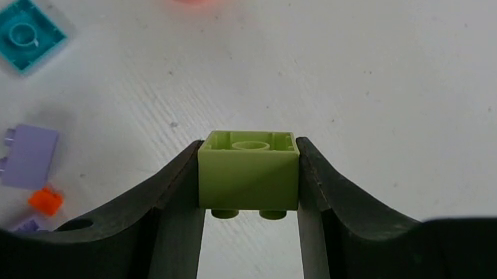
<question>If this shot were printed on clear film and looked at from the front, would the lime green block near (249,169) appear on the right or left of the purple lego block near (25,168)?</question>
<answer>right</answer>
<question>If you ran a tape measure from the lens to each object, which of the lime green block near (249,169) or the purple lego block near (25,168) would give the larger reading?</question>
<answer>the purple lego block</answer>
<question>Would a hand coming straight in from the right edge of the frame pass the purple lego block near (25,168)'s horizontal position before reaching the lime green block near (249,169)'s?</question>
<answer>no</answer>
